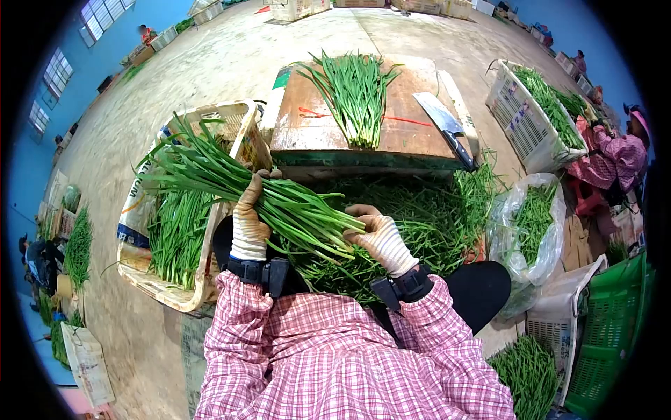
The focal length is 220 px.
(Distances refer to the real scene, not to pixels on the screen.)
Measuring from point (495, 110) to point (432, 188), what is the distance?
37.88 inches

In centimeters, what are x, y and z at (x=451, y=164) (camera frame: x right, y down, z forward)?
(38.9, -16.7, 62.5)

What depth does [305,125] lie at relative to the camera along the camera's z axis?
51.2cm

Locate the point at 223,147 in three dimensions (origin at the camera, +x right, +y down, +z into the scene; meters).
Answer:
(-0.455, -0.279, 0.766)

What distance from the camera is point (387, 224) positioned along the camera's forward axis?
0.357 m

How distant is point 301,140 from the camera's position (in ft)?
1.617

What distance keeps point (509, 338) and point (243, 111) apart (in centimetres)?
144.1

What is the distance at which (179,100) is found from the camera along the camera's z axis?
1.228 metres

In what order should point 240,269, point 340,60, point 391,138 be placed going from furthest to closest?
1. point 340,60
2. point 391,138
3. point 240,269

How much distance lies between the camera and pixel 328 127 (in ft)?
1.663

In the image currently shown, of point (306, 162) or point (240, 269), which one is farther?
point (306, 162)

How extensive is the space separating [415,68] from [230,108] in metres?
0.680

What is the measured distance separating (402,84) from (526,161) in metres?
0.952

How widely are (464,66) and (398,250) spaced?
1872 millimetres

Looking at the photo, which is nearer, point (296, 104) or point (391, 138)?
point (391, 138)

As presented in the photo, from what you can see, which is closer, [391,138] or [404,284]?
[404,284]

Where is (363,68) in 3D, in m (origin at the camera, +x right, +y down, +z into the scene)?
(0.094, -0.472, 0.571)

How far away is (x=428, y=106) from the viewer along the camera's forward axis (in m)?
0.524

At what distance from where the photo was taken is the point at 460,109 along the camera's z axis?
1.808 feet

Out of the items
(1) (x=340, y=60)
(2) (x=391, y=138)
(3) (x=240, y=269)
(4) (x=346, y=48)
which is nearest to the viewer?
(3) (x=240, y=269)

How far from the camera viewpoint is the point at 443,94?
558mm

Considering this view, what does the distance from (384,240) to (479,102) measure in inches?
55.57

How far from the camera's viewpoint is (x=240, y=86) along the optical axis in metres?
1.181
